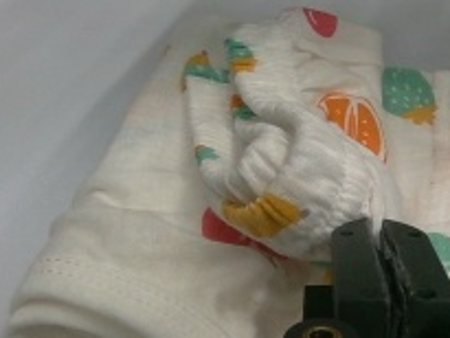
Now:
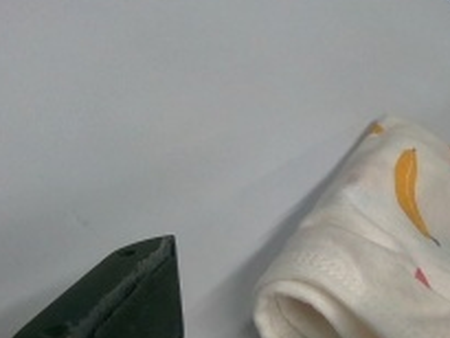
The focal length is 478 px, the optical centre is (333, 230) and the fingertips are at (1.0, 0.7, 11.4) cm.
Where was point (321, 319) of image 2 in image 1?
[77, 331]
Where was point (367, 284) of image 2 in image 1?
[119, 266]
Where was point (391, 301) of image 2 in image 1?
[155, 277]
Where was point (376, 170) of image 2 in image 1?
[151, 97]
